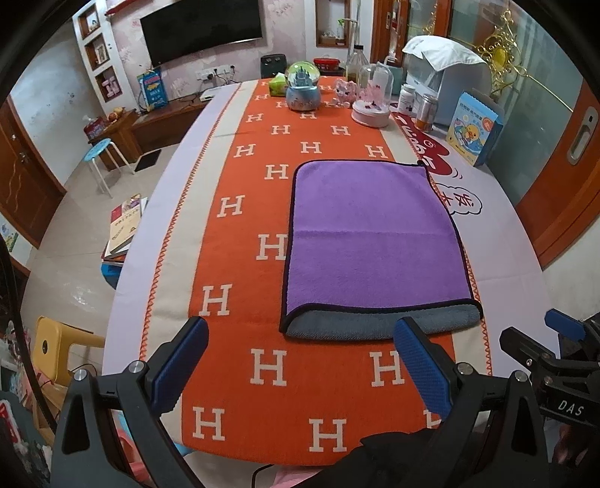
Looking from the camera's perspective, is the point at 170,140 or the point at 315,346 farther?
the point at 170,140

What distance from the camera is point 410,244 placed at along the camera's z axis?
33.6 centimetres

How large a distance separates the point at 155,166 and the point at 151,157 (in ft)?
0.755

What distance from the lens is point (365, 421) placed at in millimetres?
219

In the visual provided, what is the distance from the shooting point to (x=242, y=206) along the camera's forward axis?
0.393 meters

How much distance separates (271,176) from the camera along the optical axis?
0.430 meters

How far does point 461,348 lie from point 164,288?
1.506 feet

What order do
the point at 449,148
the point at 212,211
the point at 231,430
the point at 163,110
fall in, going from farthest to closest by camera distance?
the point at 163,110
the point at 449,148
the point at 212,211
the point at 231,430

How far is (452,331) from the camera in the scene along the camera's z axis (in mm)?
266

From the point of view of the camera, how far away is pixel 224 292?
1.027 ft

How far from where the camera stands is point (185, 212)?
0.394m

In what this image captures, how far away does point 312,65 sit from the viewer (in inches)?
18.72

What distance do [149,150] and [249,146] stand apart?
7.054 ft

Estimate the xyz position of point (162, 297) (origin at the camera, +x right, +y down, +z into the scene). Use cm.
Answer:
(-21.1, 6.7, 30.9)

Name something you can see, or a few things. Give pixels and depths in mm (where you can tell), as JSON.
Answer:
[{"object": "white appliance", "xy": [446, 75]}, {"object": "glass dome", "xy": [371, 109]}, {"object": "purple towel", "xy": [371, 237], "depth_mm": 346}, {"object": "blue box", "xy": [473, 131], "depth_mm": 407}, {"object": "orange H-patterned runner", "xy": [240, 210], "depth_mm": 388}, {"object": "snow globe", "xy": [302, 90], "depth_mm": 520}]

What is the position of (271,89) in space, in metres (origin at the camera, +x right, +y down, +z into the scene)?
(-0.090, -0.552, 0.625)

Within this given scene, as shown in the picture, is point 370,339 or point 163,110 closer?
point 370,339

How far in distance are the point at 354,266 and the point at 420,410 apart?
0.226 meters
